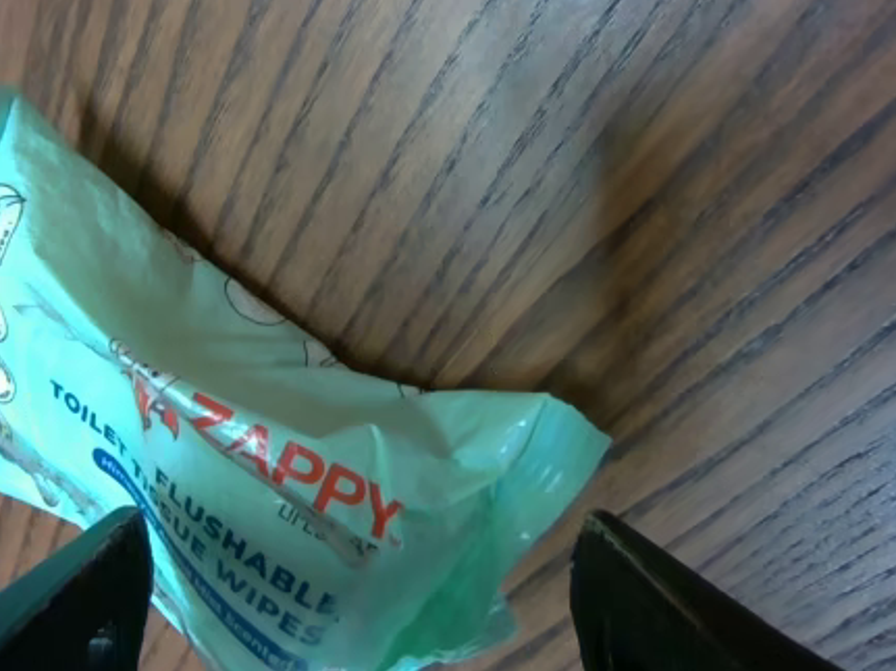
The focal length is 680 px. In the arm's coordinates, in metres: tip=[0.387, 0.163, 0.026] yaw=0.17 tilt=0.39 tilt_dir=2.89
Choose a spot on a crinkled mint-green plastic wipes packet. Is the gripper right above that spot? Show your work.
Crinkled mint-green plastic wipes packet: pixel (238, 445)
Going straight down, the gripper lands at: (358, 543)
Error right in the picture ~ -0.018 m
Error up in the picture ~ 0.012 m
Picture right, in the arm's axes = (cos(yaw), sin(yaw)) = (cos(0.17), sin(0.17)) = (0.986, 0.169)
Picture up, in the arm's axes = (-sin(yaw), cos(yaw)) = (-0.169, 0.986)
Move = error right * picture right + error up * picture up = -0.018 * (0.986, 0.169) + 0.012 * (-0.169, 0.986) = (-0.020, 0.009) m
Target = tip + move = (0.387, 0.163) + (-0.020, 0.009) = (0.367, 0.172) m
Length of the move = sqrt((-0.020)**2 + 0.009**2) = 0.022 m
Lined up (within 0.02 m)? 0.022 >= 0.02, so no
